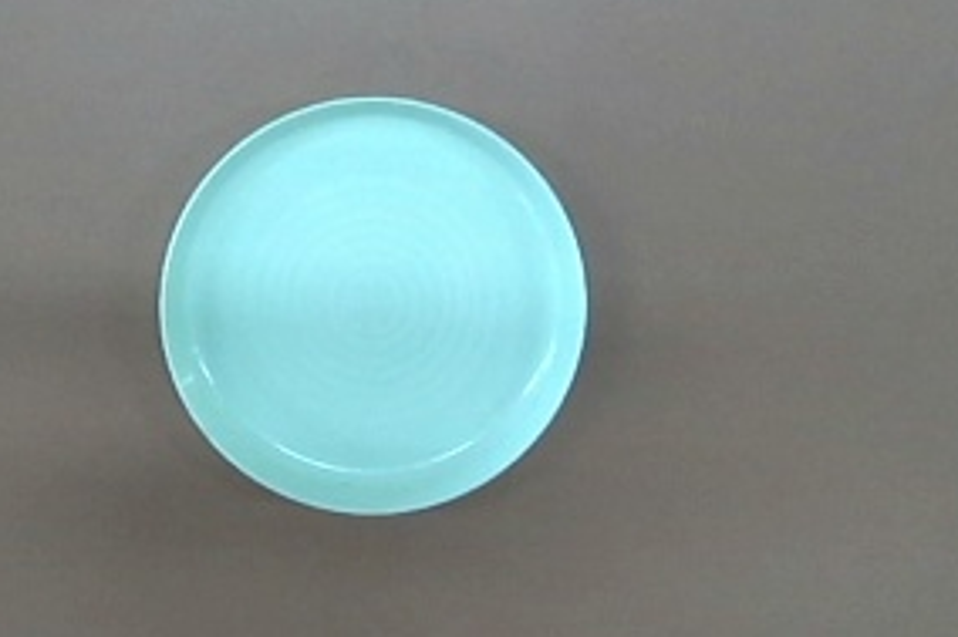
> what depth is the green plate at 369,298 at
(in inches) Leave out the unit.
22.9
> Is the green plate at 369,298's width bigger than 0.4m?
No
